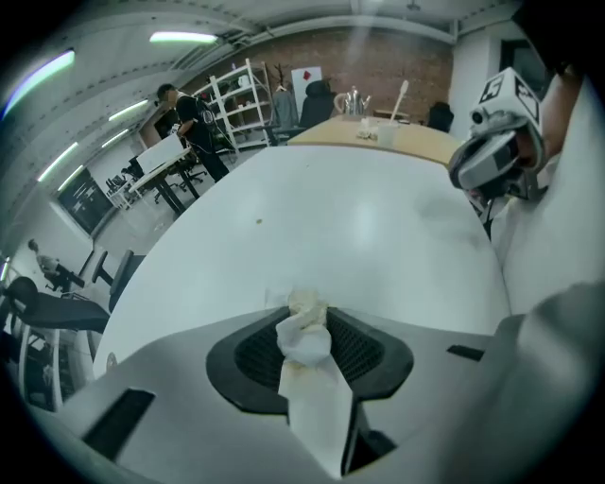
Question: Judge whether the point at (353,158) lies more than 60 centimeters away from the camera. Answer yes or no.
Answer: No

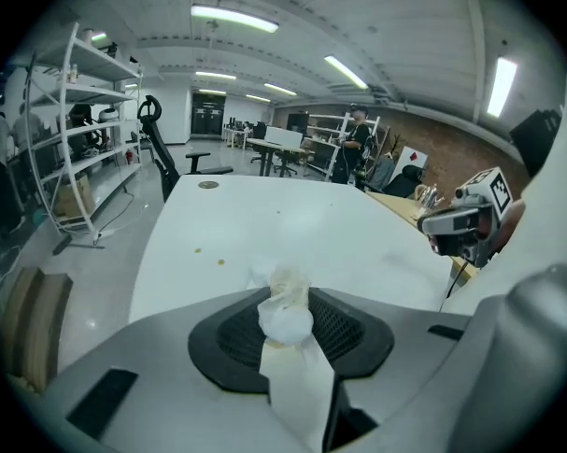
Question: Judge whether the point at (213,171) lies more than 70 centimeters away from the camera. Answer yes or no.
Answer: Yes

